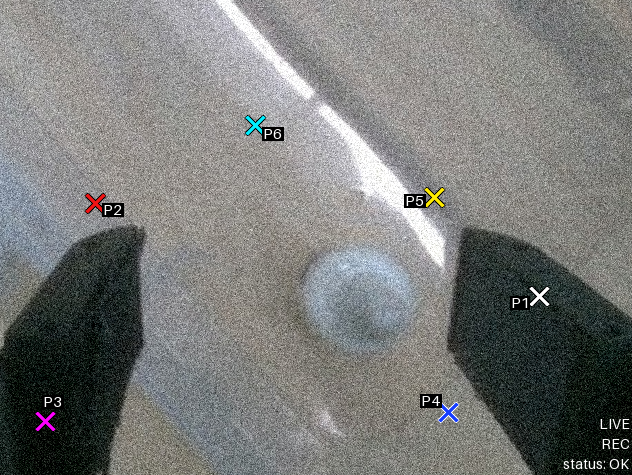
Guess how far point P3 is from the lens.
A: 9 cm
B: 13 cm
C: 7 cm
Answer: C
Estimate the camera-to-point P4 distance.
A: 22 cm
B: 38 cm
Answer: A
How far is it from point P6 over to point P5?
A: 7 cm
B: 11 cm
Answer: A
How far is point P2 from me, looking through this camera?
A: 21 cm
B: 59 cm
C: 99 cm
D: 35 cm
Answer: A
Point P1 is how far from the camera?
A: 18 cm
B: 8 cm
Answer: B
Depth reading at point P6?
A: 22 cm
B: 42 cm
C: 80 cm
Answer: A
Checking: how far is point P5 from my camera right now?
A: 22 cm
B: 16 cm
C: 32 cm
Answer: A
